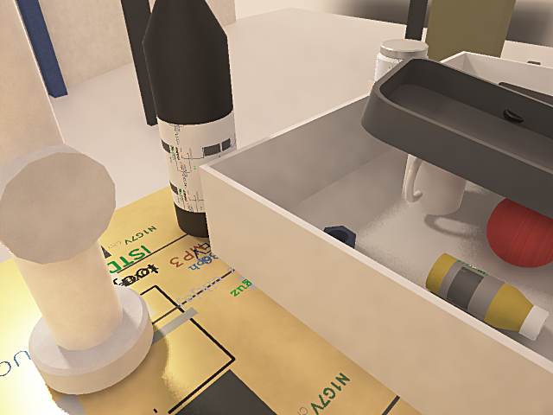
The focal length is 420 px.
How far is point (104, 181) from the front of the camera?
11.68 inches

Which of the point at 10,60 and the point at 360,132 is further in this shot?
the point at 360,132

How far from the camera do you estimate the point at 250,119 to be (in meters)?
2.912

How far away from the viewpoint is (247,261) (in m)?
0.455

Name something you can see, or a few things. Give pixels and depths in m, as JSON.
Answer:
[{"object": "bottle", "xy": [485, 296], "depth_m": 0.394}]

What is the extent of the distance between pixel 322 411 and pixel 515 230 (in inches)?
10.64

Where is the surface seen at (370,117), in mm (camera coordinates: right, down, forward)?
(101, -97, 449)

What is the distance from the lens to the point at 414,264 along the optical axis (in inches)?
19.02

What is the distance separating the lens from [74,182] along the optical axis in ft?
0.916

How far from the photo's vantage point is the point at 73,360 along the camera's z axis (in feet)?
1.154

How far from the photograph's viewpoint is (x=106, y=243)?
533 mm

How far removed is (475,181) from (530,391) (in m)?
0.218

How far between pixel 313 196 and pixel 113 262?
280mm

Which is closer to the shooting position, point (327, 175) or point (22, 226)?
point (22, 226)

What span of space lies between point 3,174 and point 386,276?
26.0 cm

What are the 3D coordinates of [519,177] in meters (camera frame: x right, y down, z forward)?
(0.230, -0.028, 0.396)

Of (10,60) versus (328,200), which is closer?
(10,60)

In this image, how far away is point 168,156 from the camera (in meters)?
0.485
